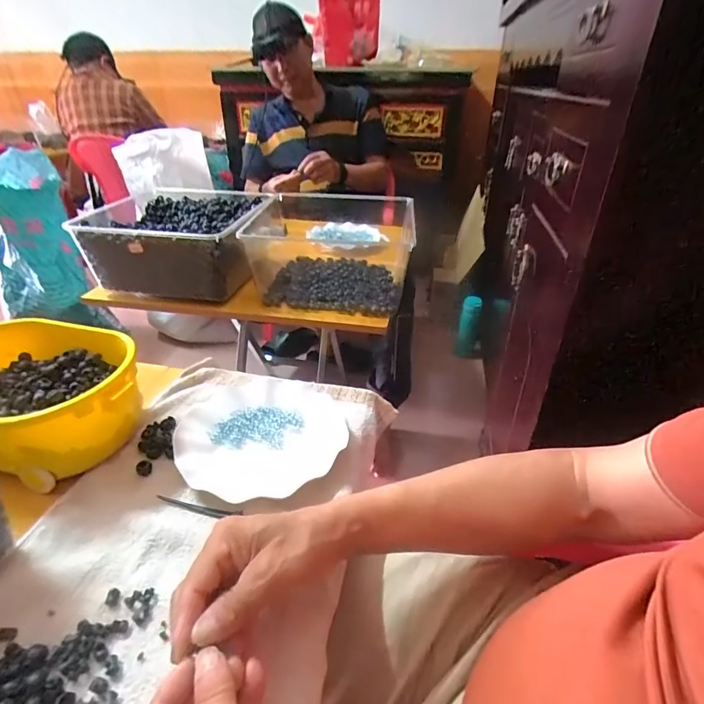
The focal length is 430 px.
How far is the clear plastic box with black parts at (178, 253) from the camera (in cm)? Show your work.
Opposite edges: (65, 227), (268, 198)
Physical size across the line of sight ≈ 42.2 cm
Apparent size = sqrt((268 - 65)^2 + (227 - 198)^2) = 205 px
Depth = focal length * physical size / apparent size = 430 * 42.2 / 205 = 88.5 cm
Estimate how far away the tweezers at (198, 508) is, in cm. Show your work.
Opposite edges: (157, 497), (240, 515)
Physical size across the line of sight ≈ 8.4 cm
Apparent size = sqrt((240 - 157)^2 + (515 - 497)^2) = 85 px
Depth = focal length * physical size / apparent size = 430 * 8.4 / 85 = 42.5 cm
